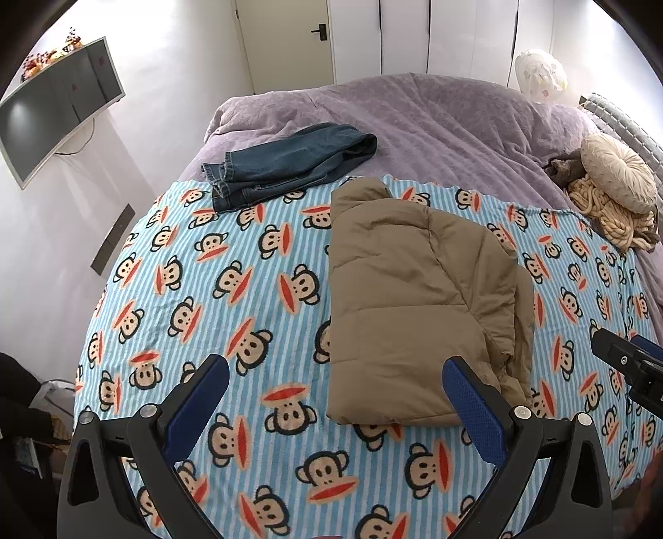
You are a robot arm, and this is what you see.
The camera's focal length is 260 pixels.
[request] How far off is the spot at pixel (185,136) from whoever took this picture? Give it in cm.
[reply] Maybe 138.5 centimetres.
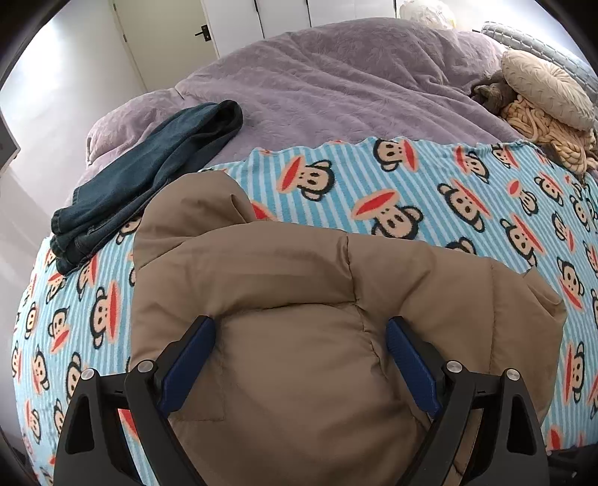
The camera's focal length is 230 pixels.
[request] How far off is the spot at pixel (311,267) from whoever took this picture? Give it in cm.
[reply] Maybe 12.2 centimetres.
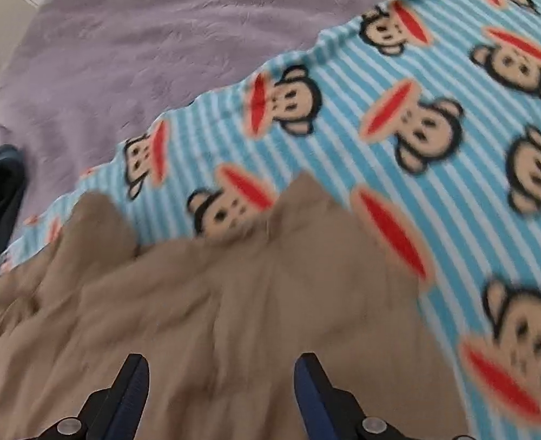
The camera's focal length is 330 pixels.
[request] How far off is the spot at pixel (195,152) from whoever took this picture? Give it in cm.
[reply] Maybe 29.2 centimetres.
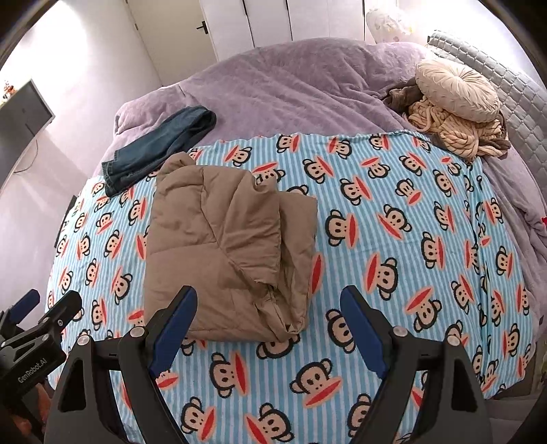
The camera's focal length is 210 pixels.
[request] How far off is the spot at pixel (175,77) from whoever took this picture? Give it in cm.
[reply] Maybe 195.1 centimetres.
